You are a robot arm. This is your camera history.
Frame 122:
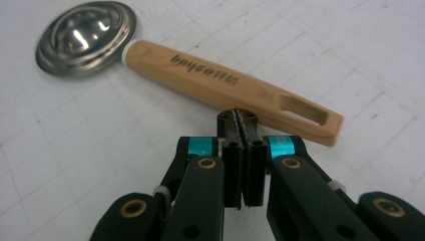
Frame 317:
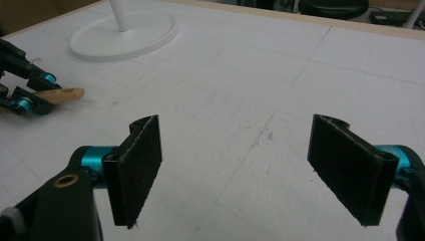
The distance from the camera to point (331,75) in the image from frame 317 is twenty-nine centimetres.
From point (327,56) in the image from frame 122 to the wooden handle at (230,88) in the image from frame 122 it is seven centimetres.
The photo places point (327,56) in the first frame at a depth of thirteen centimetres.
